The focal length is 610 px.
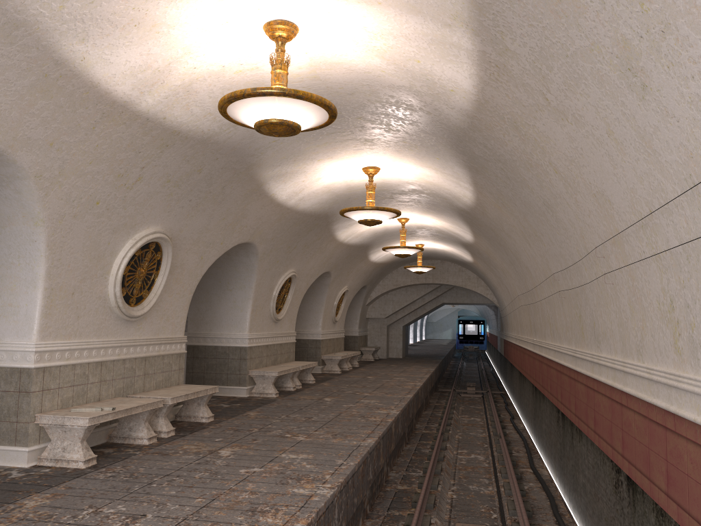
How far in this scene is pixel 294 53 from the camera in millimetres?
5736

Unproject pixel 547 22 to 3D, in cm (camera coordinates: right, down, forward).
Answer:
(111, -136, 344)

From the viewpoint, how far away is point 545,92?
4209mm

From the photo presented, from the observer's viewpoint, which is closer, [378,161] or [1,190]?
[1,190]

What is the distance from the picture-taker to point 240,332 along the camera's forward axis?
39.5ft

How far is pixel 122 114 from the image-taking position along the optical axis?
578 centimetres

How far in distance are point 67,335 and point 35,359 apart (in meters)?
0.53

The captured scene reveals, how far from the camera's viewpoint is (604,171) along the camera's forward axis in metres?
4.17

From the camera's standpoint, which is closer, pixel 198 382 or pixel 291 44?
pixel 291 44

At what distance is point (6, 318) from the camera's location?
6234 millimetres

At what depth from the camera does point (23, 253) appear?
610 cm

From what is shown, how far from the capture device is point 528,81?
4.33m

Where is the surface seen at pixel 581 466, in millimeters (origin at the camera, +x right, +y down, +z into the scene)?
(2899, 2547, 7617)

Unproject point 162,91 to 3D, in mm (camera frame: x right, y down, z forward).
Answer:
(-1798, -1641, 5808)

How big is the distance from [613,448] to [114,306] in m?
5.69

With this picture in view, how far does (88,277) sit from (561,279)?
5.64 meters

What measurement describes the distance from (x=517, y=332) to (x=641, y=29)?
1476cm

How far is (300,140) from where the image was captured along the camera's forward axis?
26.9ft

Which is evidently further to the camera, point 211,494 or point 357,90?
point 357,90

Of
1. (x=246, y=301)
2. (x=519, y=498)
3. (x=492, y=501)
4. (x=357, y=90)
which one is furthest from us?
(x=246, y=301)

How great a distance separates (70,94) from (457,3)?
3.28 metres

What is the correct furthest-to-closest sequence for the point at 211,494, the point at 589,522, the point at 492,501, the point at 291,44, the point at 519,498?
the point at 492,501
the point at 519,498
the point at 589,522
the point at 291,44
the point at 211,494

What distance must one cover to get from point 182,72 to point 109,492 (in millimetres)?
3804
